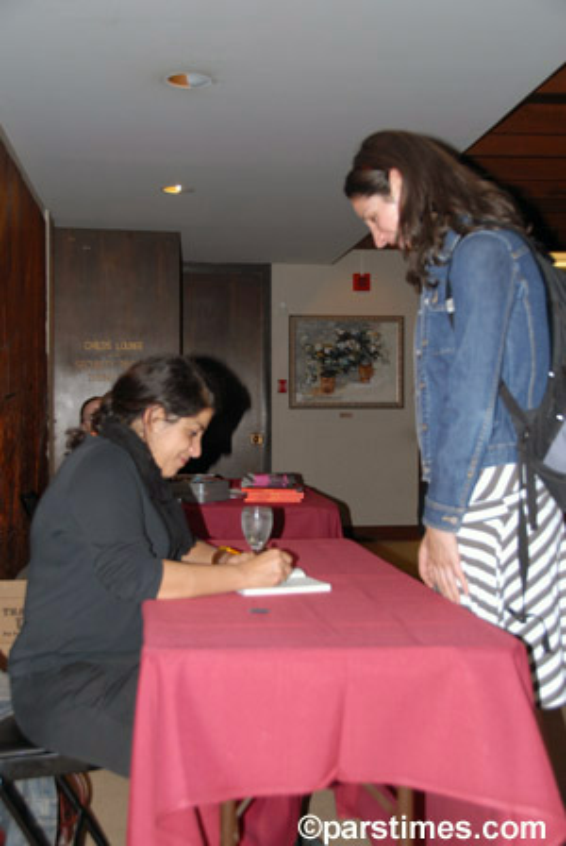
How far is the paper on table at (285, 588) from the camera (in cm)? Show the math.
Endpoints: (239, 592), (331, 587)
Actual span ≈ 19.0 cm
Span in pixels = √((331 − 239)² + (592 − 587)²) = 92 px
Focal length ≈ 840 px
Distance = focal length × actual span ÷ span in pixels = 840 × 19.0 ÷ 92 = 173.5 cm
